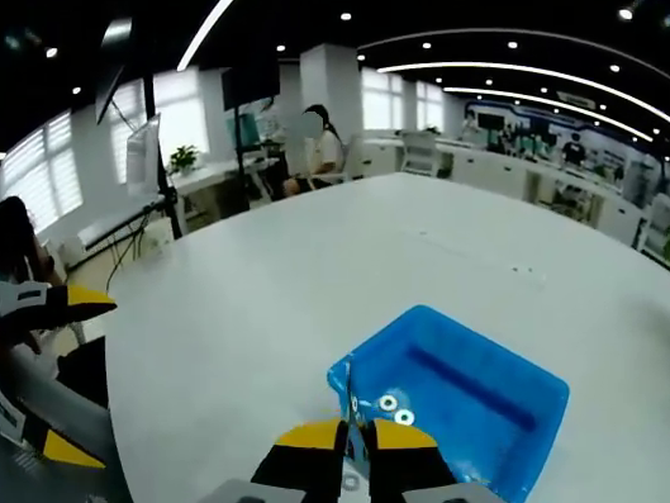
The distance between the lens and the blue container at (x=490, y=403) is 18 cm.
The nearer to the camera, of the spot at (x=186, y=295) and the spot at (x=162, y=176), is the spot at (x=186, y=295).
Looking at the spot at (x=418, y=426) and the spot at (x=323, y=180), what sits nearer the lens is the spot at (x=418, y=426).
Checking the spot at (x=195, y=112) against the spot at (x=342, y=176), the one with less depth is the spot at (x=342, y=176).
The spot at (x=489, y=317) sits 29 cm from the camera.
Measured in 3D, the distance from the spot at (x=186, y=295) to the spot at (x=342, y=176) is 201 cm.
